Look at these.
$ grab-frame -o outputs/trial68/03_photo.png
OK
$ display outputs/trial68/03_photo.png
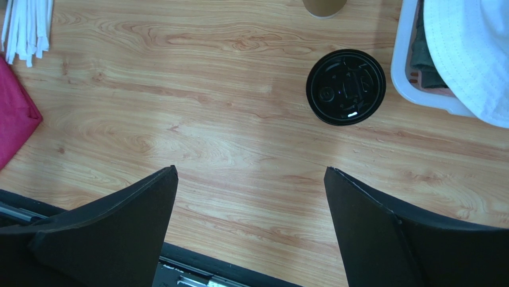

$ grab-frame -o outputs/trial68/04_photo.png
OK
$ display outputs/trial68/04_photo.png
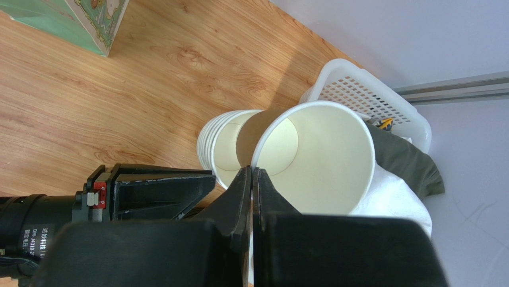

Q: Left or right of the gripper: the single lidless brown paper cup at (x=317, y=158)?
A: right
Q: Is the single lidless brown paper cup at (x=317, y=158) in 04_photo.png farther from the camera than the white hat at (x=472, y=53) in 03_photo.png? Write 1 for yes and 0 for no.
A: 0
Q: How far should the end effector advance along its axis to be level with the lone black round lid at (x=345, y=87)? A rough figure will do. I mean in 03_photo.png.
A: 7 inches
